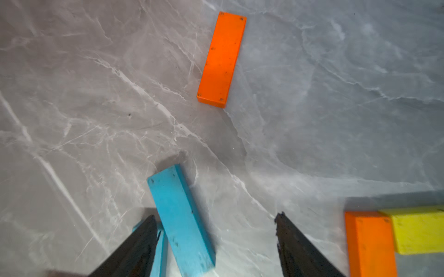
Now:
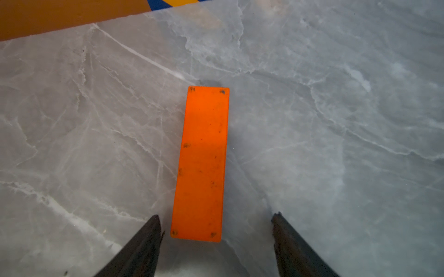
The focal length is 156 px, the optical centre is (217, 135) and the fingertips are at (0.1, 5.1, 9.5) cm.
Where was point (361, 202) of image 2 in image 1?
[314, 106]
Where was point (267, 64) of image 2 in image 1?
[276, 9]
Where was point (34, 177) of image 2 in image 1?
[110, 58]
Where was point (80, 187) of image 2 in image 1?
[139, 68]
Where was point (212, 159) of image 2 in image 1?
[227, 59]
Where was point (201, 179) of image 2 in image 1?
[219, 69]
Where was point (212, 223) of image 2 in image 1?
[222, 93]
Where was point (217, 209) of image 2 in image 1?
[226, 87]
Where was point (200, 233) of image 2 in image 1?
[213, 97]
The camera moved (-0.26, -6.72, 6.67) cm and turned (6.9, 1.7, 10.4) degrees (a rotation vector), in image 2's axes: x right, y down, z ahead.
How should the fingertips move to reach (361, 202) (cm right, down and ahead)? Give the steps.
Same point in image 1: (314, 106)
Lens distortion: small
With the camera's turn undone = (314, 106) rotated by (-6.9, -1.7, -10.4) degrees = (301, 109)
Parallax in y = 109 - 202 = -93 px
Pixels from centre = 109 - 135 = -26 px
Depth = (focal length * move down - pixels from centre * move ahead) / parallax = (156 * (-6.72) - (-26) * 6.67) / (-93) = (-1048.32 - (-173.42)) / (-93) = -874.9 / (-93) = 9.4 cm
Right of the camera ~ 8.8 cm
Down from the camera ~ 3.8 cm
Offset = (right, down, depth) - fingertips = (8.8, 3.8, 9.4) - (0.1, 5.1, 9.5) = (8.7, -1.3, -0.1) cm
Is that point where the fingertips would close? no
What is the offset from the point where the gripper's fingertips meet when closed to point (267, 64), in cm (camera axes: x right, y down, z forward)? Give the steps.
Same point in image 1: (276, 9)
Lens distortion: small, but non-square pixels can throw off triangulation
Depth ~ 12.9 cm
Right of the camera ~ 4.2 cm
Down from the camera ~ -5.5 cm
Offset = (right, down, depth) - fingertips = (4.2, -5.5, 12.9) - (0.1, 5.1, 9.5) = (4.1, -10.6, 3.4) cm
Is that point where the fingertips would close? no
